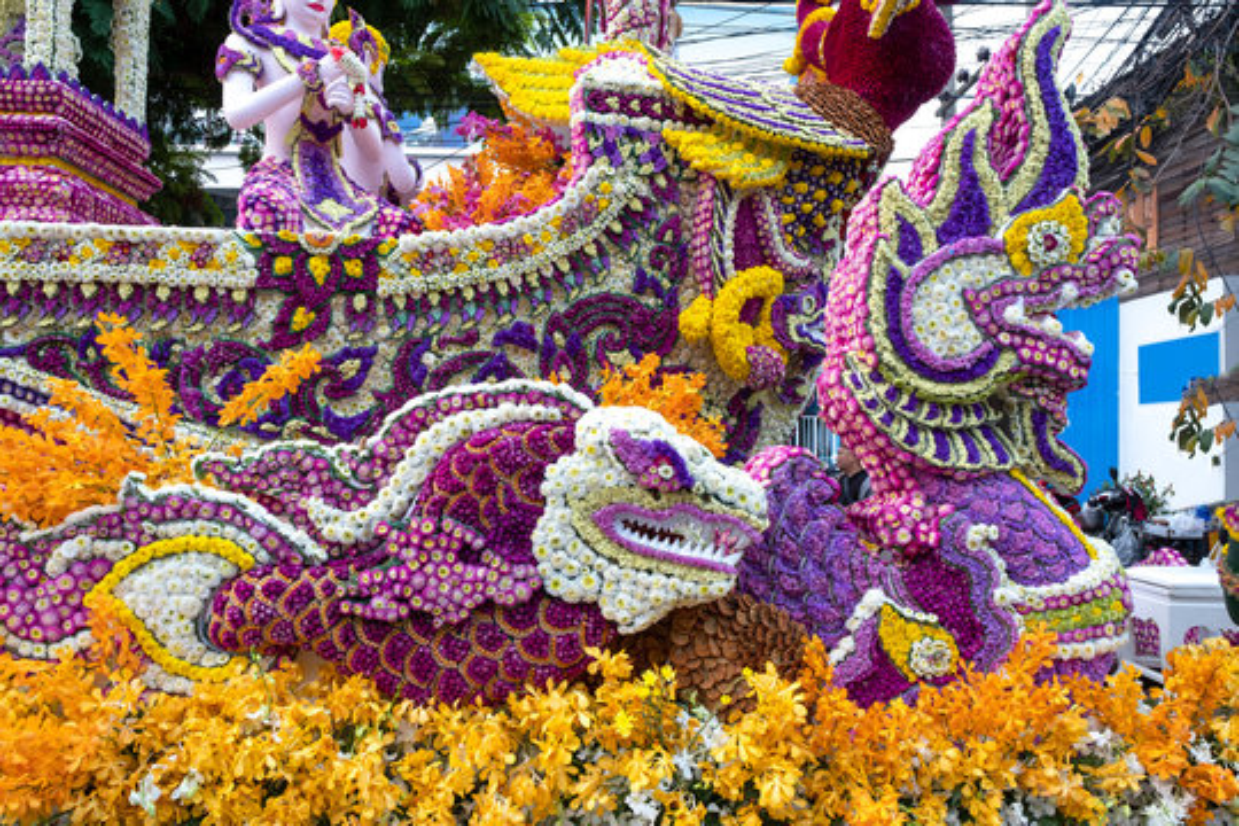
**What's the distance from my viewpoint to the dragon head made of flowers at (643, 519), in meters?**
3.980 meters from the camera.

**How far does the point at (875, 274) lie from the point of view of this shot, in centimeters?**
Roughly 440.7 centimeters.

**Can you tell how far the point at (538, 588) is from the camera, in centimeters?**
Looks like 394.4 centimeters.

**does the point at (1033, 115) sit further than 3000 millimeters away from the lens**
Yes

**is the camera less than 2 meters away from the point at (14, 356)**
No

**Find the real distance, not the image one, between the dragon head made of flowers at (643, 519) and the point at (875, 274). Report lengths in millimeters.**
Looks like 1222 millimeters.

